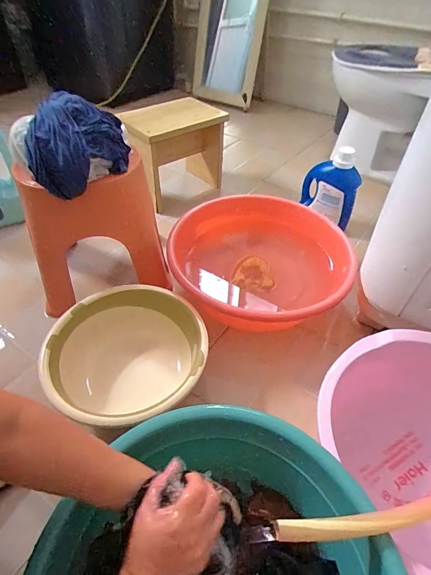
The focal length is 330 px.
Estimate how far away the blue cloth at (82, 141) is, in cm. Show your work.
Edges: (65, 91), (65, 199)
True span ≈ 21.5 cm
Apparent span = 199 − 91 = 108 px
Depth = focal length × true span / apparent span = 330 × 21.5 / 108 = 65.7 cm
